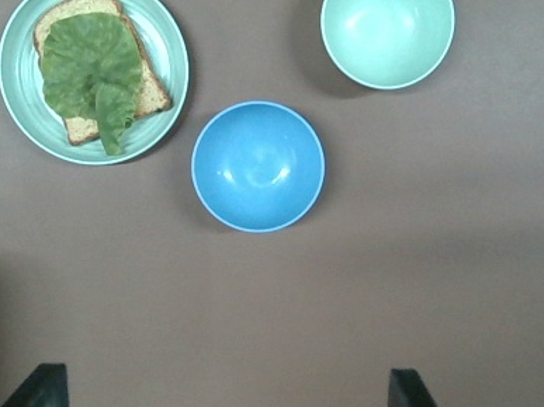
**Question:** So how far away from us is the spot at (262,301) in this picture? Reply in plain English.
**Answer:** 63.1 centimeters.

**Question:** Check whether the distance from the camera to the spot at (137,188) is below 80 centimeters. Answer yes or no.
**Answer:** yes

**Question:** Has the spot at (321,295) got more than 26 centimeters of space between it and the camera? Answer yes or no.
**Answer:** yes

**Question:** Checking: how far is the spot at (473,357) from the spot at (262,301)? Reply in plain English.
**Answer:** My estimate is 26.0 centimeters.

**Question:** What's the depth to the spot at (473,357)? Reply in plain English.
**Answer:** 65.0 centimeters or so.

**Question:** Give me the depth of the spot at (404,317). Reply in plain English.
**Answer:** Estimated at 64.0 centimeters.

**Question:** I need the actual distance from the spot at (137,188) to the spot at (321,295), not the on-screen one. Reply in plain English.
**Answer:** That's roughly 24.3 centimeters.

